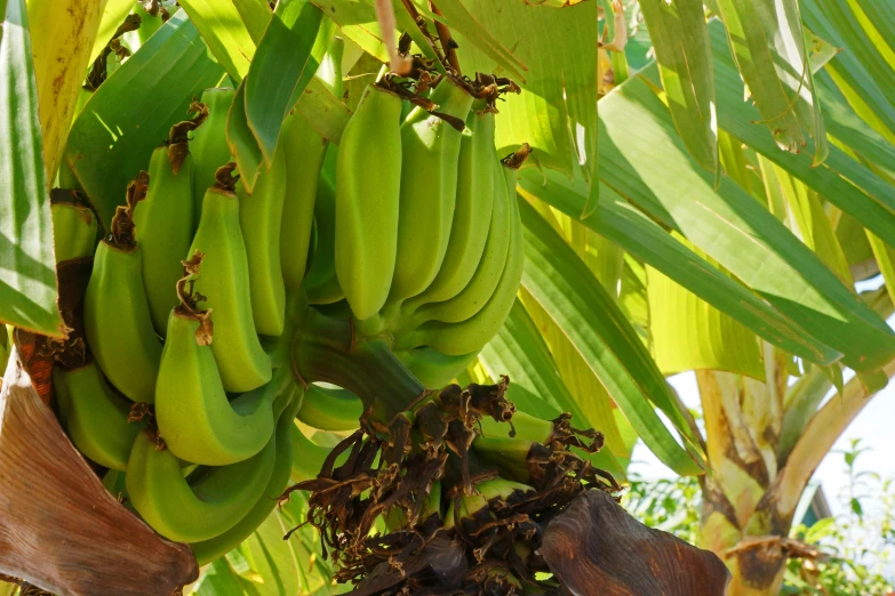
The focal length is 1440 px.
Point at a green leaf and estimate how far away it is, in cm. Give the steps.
Pixel: (672, 259)
Opposite edges: (528, 168), (832, 360)
Size in pixels = sqrt((832 - 528)^2 + (360 - 168)^2) = 360 px
True size ≈ 31.0 cm
Depth = focal length * true size / size in pixels = 1440 * 31.0 / 360 = 124.0 cm
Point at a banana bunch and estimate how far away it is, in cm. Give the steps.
Pixel: (284, 276)
Opposite edges: (92, 459), (498, 94)
Size in pixels = sqrt((498 - 92)^2 + (459 - 94)^2) = 546 px
True size ≈ 34.6 cm
Depth = focal length * true size / size in pixels = 1440 * 34.6 / 546 = 91.3 cm
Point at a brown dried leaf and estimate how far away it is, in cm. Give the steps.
Pixel: (625, 555)
Opposite edges: (545, 532), (726, 582)
Size in pixels = sqrt((726 - 545)^2 + (582 - 532)^2) = 188 px
True size ≈ 10.4 cm
Depth = focal length * true size / size in pixels = 1440 * 10.4 / 188 = 79.7 cm
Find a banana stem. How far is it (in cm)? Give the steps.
Pixel: (353, 367)
Opposite edges: (297, 329), (410, 404)
Size in pixels = sqrt((410 - 297)^2 + (404 - 329)^2) = 136 px
True size ≈ 8.7 cm
Depth = focal length * true size / size in pixels = 1440 * 8.7 / 136 = 92.1 cm
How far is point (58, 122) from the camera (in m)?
0.897
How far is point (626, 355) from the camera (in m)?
1.270
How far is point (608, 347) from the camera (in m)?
1.267
